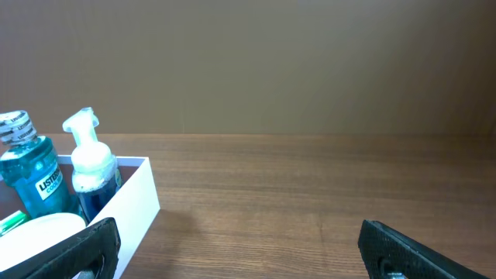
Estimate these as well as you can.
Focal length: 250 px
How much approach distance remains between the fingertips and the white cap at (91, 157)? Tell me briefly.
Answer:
About 18.4 centimetres, forward only.
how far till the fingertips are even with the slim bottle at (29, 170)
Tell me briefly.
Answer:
Still 17.3 centimetres.
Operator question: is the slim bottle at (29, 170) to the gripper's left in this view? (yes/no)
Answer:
yes
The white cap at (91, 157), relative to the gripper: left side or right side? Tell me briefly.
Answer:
Left, as far as I can tell.
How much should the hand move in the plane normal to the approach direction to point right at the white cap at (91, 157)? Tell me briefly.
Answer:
Shift 18.2 centimetres to the left and 7.1 centimetres down.
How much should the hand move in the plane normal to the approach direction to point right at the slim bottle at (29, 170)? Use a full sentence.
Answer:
Move the gripper 25.1 centimetres to the left and 8.2 centimetres down.
